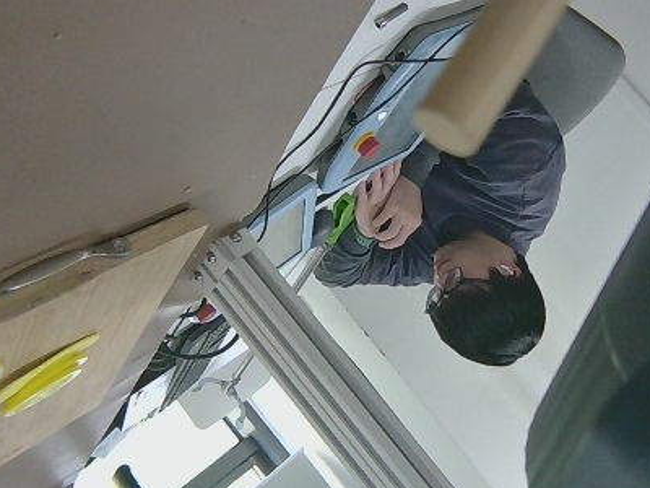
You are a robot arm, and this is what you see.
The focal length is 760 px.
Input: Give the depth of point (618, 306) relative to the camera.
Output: Along the camera's viewing axis, point (618, 306) is 13.0 cm out.
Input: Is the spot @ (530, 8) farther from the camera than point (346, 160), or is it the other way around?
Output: Comparing point (346, 160) and the spot @ (530, 8), the more distant object is point (346, 160).
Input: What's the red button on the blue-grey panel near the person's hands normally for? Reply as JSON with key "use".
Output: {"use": "emergency stop"}
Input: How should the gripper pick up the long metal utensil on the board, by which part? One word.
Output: Handle
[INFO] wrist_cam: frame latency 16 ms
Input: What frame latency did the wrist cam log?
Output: 16 ms
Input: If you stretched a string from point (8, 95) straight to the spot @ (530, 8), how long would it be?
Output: Point (8, 95) and the spot @ (530, 8) sit about 24.6 cm from each other.
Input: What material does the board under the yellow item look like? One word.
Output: Wood
